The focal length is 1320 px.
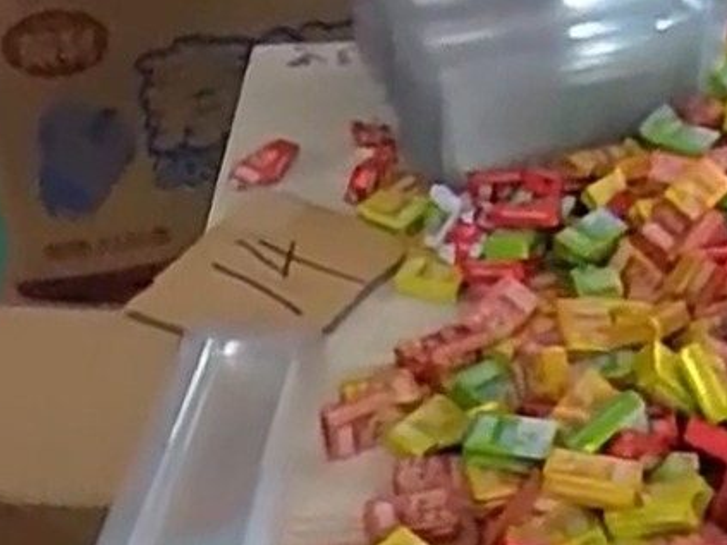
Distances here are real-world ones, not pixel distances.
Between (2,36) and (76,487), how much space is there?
0.354 meters

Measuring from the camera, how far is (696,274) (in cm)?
44.3

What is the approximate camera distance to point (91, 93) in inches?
40.16

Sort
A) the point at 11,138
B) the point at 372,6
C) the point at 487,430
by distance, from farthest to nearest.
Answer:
the point at 11,138
the point at 372,6
the point at 487,430

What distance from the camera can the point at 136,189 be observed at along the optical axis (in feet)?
3.693

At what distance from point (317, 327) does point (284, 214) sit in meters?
0.086

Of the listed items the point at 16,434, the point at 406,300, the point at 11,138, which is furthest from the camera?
the point at 11,138

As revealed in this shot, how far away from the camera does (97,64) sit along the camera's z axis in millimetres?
1057

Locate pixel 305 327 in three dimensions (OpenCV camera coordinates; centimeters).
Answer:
(-2.1, 2.0, 48.8)

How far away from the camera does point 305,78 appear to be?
677 millimetres

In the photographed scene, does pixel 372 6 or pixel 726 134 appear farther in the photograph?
pixel 372 6

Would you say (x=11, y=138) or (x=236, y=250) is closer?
(x=236, y=250)

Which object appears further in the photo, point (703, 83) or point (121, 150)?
point (121, 150)

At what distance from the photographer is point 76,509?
94.5 cm

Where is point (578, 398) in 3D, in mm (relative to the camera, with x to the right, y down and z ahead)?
(64, 38, 394)

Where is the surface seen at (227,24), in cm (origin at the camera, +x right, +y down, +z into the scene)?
(-10.1, -18.6, 100.0)

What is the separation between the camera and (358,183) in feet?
1.859

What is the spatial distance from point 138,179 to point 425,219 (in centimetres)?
62.8

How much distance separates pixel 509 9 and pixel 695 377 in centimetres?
24.4

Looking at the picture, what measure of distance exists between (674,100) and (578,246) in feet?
0.332

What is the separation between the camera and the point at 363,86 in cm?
66.0

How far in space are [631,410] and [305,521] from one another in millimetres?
110

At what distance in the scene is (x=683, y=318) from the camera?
17.07 inches
